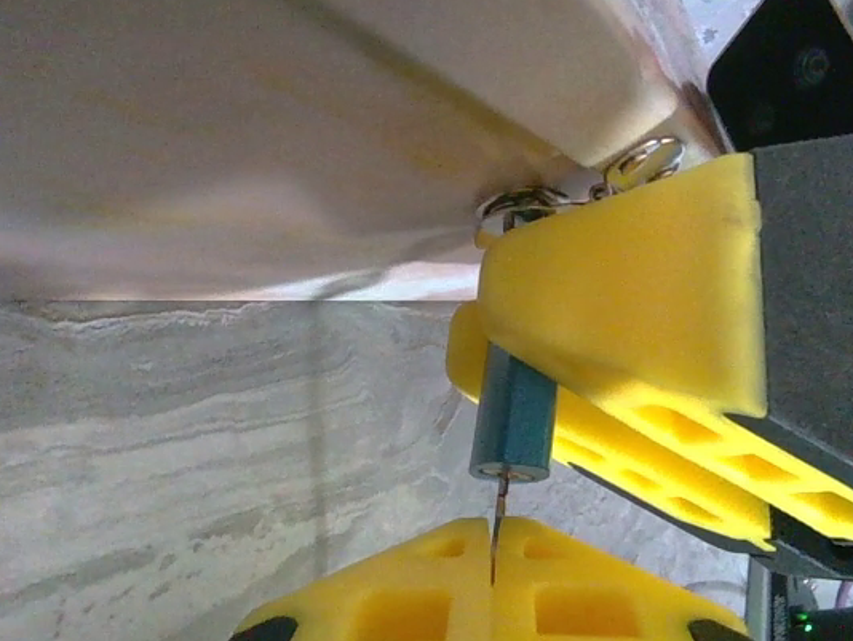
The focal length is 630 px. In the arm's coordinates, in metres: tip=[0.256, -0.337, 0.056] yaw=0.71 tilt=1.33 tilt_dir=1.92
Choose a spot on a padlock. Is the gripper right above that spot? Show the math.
Padlock: pixel (513, 429)
Spot straight below the gripper: (491, 555)
Offset right in the picture ≈ -0.011 m (as if seen from straight overhead; perspective puts the point's pixel right of the landing spot)
Offset up in the picture ≈ 0.012 m
Picture right, in the arm's axes = (cos(yaw), sin(yaw)) = (cos(0.71), sin(0.71)) = (0.758, 0.652)
Picture up, in the arm's axes = (-sin(yaw), cos(yaw)) = (-0.652, 0.758)
Move = offset right × picture right + offset up × picture up = -0.011 × (0.758, 0.652) + 0.012 × (-0.652, 0.758) = (-0.016, 0.002) m
New position = tip + move = (0.256, -0.337) + (-0.016, 0.002) = (0.240, -0.335) m
Distance to move = √((-0.016)² + 0.002²) = 0.016 m
Lined up (within 0.02 m)? 0.016 < 0.02, so yes
